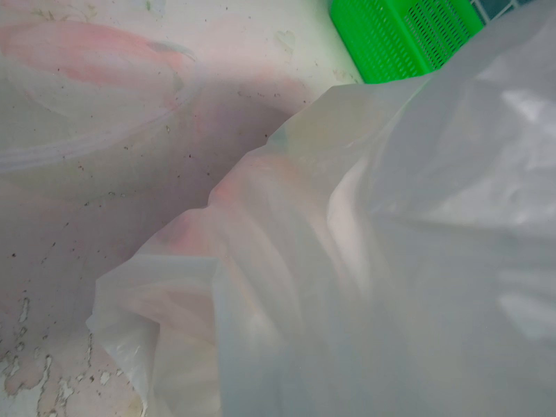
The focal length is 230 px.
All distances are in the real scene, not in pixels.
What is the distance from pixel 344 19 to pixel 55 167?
1.535ft

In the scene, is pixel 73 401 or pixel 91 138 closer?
pixel 73 401

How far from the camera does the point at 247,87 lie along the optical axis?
33.4 centimetres

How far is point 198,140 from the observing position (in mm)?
278

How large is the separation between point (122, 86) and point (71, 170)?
0.105m

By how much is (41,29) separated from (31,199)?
17.6cm

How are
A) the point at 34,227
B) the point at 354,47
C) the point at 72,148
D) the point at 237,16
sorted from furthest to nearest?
the point at 354,47, the point at 237,16, the point at 72,148, the point at 34,227

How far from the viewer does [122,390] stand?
0.180 meters

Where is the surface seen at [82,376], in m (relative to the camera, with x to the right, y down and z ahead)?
(-0.156, 0.125, 0.174)

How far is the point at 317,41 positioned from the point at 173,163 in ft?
1.090

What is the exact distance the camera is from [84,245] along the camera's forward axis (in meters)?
0.203

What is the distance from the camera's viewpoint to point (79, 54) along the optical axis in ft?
0.851

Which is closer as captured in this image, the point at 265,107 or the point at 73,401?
the point at 73,401

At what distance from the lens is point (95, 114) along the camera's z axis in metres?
0.245

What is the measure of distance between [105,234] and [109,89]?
15.0 cm

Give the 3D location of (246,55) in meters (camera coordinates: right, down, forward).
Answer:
(-0.045, -0.203, 0.352)

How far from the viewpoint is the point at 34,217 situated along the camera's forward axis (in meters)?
0.197

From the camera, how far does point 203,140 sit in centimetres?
28.1

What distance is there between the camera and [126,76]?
10.68 inches

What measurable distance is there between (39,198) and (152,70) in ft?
0.579

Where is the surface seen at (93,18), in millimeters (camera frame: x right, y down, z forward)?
(-209, -200, 280)

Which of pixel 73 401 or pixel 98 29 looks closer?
pixel 73 401

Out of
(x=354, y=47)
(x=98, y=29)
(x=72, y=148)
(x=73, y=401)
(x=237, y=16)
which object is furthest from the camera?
(x=354, y=47)
